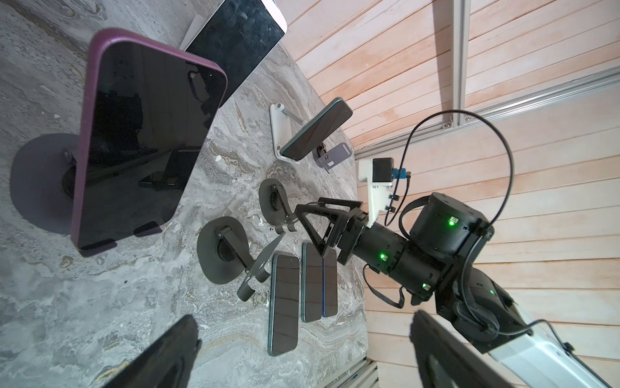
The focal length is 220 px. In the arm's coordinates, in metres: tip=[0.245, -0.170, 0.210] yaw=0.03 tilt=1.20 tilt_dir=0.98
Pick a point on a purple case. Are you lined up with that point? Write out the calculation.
Purple case: pixel (140, 141)
Going straight down, the gripper lands at: (115, 313)
Offset right in the image ≈ -0.051 m, ignoring height (the point only appears right of the landing spot because of the viewpoint)
Offset up in the image ≈ 0.093 m
Image right, in the arm's axes = (cos(yaw), sin(yaw)) = (cos(0.03), sin(0.03)) = (1.000, 0.030)
Image up, in the arm's axes = (-sin(yaw), cos(yaw)) = (-0.030, 1.000)
Move = offset right * image right + offset up * image up = -0.051 * (1.000, 0.030) + 0.093 * (-0.030, 1.000) = (-0.054, 0.091) m
Goal = tip + move = (0.245, -0.170) + (-0.054, 0.091) = (0.191, -0.079) m
Distance to move = sqrt((-0.054)^2 + 0.091^2) = 0.106 m
Lined up (within 0.02 m)? 0.106 >= 0.02, so no
